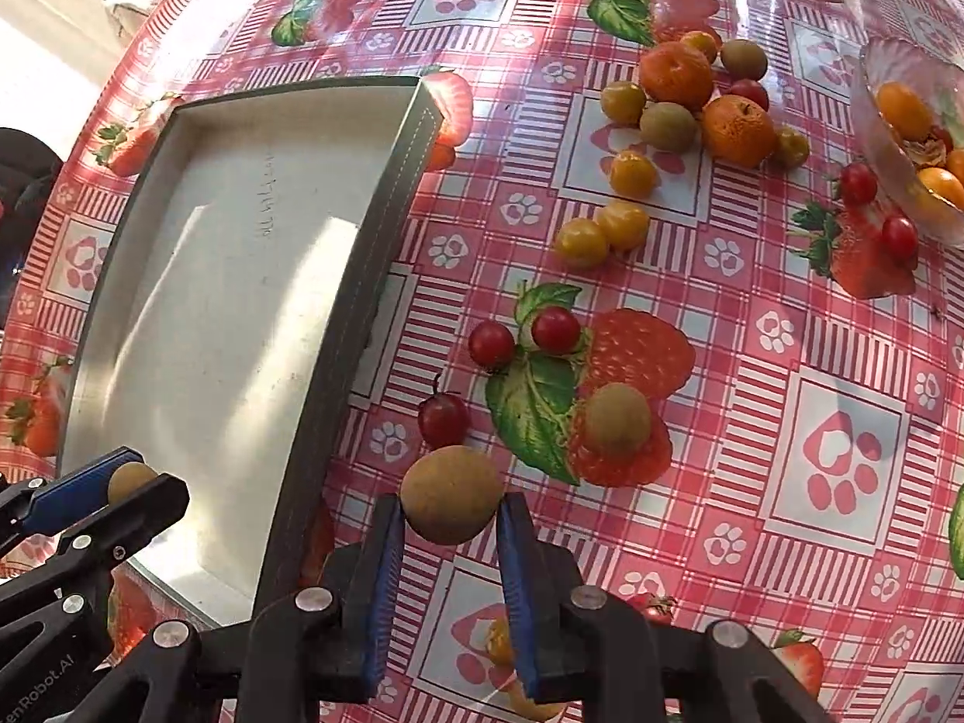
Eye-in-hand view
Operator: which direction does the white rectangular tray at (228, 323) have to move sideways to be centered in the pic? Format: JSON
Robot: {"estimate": "right"}
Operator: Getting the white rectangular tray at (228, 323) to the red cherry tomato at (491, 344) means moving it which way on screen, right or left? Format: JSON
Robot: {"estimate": "right"}
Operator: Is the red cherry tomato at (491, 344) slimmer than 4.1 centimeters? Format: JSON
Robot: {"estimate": true}
